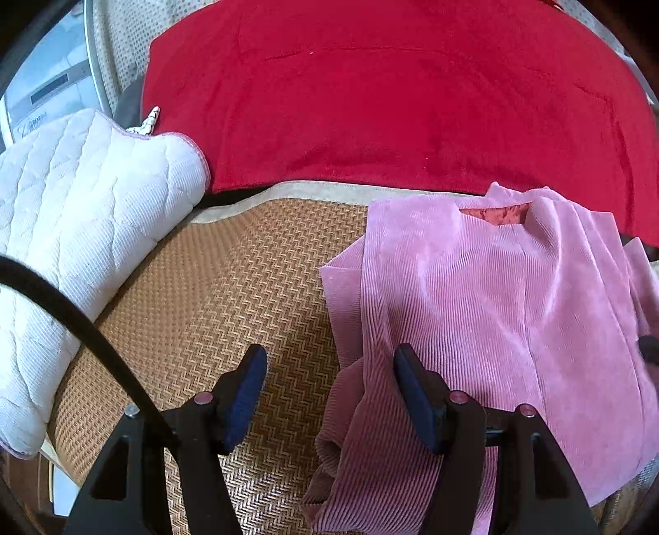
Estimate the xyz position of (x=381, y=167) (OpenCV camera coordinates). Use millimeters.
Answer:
(74, -161, 324)

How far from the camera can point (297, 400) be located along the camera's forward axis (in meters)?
0.15

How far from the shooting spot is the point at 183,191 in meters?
0.33

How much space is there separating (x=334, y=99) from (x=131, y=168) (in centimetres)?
33.6

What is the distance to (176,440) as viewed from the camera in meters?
0.05

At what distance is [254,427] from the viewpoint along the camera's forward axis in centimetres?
14.4

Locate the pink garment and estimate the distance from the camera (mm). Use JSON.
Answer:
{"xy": [486, 296], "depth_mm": 140}

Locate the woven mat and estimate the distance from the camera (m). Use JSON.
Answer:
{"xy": [231, 296], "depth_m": 0.216}

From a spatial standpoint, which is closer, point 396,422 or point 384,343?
point 396,422

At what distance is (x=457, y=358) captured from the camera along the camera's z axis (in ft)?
0.38

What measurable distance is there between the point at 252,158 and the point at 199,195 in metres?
0.11

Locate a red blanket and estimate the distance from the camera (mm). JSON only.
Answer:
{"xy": [391, 103], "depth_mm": 297}

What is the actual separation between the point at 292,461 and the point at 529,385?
146 millimetres

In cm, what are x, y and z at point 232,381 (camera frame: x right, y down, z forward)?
(-3.5, 3.7, 8.4)

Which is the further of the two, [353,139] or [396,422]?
[353,139]

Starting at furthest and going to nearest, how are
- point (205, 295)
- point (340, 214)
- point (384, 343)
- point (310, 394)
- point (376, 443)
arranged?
point (340, 214)
point (205, 295)
point (310, 394)
point (384, 343)
point (376, 443)

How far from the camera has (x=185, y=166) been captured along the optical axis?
0.33m

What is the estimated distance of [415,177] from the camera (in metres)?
0.32

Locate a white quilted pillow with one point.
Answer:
(82,230)

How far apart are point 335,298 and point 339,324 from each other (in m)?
0.02

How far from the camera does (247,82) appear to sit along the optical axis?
33.4 centimetres
